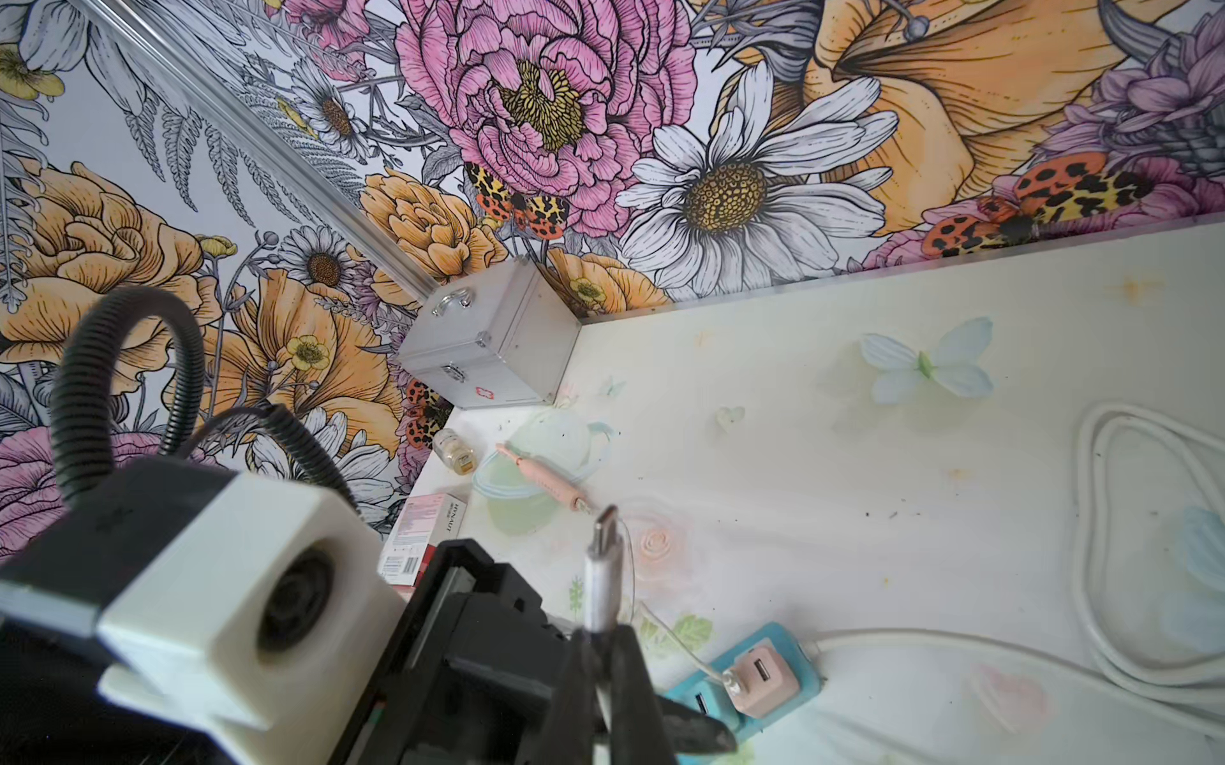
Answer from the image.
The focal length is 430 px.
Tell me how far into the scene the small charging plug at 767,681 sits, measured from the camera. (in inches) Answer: Approximately 11.4 inches.
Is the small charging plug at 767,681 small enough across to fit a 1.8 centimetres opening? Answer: Nope.
